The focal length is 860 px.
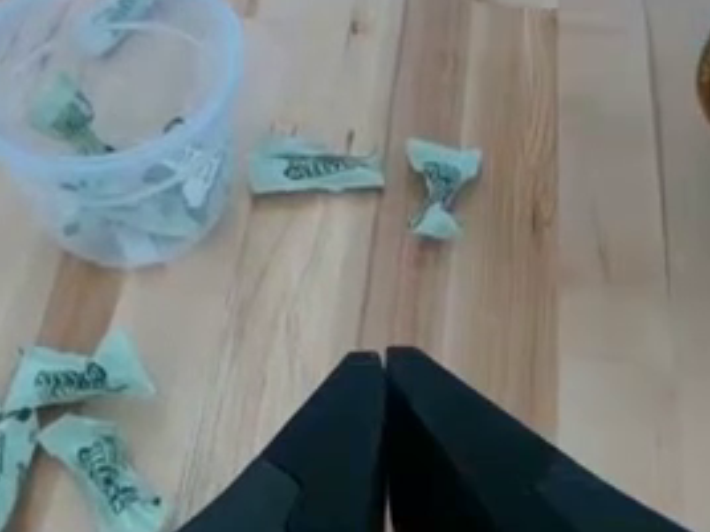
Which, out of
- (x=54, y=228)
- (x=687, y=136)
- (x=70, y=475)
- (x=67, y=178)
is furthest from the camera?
(x=687, y=136)

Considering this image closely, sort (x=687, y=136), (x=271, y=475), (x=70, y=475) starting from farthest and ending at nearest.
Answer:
(x=687, y=136)
(x=70, y=475)
(x=271, y=475)

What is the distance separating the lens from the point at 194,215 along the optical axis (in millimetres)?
339

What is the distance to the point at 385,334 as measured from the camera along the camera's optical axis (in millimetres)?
336

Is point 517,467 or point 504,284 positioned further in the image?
point 504,284

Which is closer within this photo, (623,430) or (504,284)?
(623,430)

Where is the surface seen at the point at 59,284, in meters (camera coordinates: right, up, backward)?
(-0.121, -0.007, -0.345)

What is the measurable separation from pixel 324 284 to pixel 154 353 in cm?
7.2

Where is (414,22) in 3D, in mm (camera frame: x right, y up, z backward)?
(30, 124, -434)

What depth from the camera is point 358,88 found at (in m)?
0.407

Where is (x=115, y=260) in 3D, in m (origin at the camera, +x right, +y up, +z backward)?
(-0.097, 0.002, -0.342)

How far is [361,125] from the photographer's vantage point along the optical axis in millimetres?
394

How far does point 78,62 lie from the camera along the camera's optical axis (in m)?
0.348

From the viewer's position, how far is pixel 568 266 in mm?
355

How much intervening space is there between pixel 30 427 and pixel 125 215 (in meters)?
0.083

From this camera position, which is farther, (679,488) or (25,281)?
(25,281)

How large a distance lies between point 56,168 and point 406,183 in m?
0.156

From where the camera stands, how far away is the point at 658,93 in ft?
1.342

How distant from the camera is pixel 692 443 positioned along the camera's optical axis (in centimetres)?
31.4

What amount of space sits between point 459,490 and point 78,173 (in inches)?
9.21

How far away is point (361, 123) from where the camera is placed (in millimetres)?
395

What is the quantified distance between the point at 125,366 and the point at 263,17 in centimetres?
20.9

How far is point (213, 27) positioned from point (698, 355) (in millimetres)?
223
